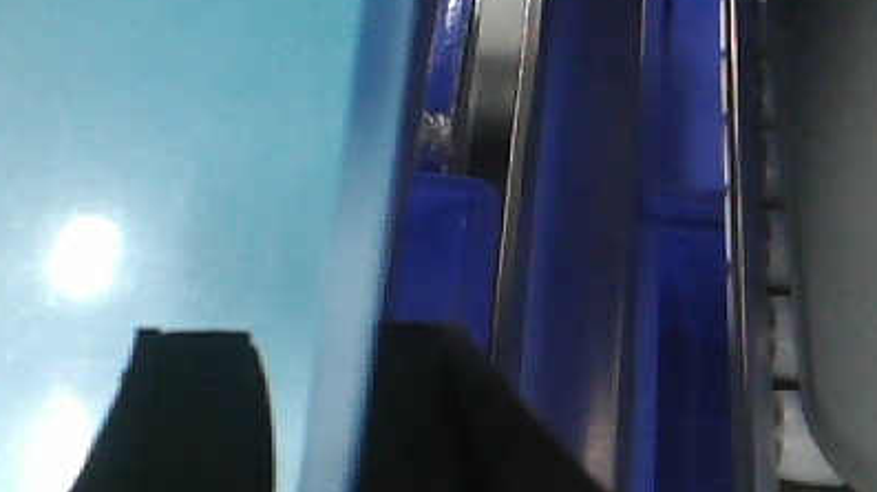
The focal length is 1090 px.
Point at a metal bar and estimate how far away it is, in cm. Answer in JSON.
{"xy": [577, 243], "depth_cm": 39.2}
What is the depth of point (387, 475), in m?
0.090
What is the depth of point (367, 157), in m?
0.104
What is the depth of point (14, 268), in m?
0.217
